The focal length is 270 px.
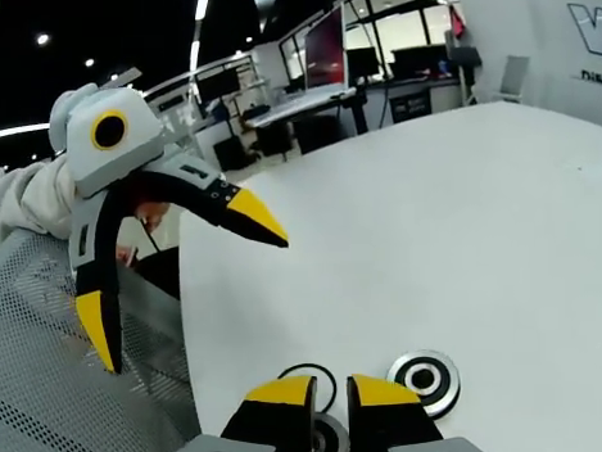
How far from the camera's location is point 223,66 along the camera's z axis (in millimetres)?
4126

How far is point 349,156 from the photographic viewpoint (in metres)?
0.504

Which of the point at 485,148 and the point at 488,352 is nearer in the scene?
the point at 488,352

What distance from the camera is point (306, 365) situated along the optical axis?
17.1 centimetres

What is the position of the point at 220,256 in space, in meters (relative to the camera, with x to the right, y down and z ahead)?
(-0.101, 0.037, 0.328)

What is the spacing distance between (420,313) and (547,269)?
0.125m

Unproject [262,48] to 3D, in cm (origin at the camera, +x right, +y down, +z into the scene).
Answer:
(-77.7, -318.1, 411.1)

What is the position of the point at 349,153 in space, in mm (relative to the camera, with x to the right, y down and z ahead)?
(93, -143, 515)

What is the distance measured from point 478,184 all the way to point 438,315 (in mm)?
219

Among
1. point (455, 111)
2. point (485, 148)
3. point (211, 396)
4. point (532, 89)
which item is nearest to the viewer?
point (211, 396)

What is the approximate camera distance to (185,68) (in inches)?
154.19

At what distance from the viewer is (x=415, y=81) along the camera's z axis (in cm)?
170.1

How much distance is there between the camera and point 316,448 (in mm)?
105

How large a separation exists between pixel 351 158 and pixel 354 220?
21.8cm

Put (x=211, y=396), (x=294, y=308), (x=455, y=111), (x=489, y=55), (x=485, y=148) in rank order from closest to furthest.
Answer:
(x=211, y=396), (x=294, y=308), (x=485, y=148), (x=455, y=111), (x=489, y=55)

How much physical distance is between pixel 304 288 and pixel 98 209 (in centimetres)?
18.4

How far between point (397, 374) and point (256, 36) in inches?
200.03

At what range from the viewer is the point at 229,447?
5.1 centimetres

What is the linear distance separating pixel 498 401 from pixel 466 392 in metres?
0.022

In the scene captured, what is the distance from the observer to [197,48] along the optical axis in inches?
138.01

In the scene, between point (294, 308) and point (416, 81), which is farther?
point (416, 81)

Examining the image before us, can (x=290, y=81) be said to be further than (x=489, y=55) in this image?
Yes

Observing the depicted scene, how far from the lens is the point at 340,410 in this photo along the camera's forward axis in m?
0.136
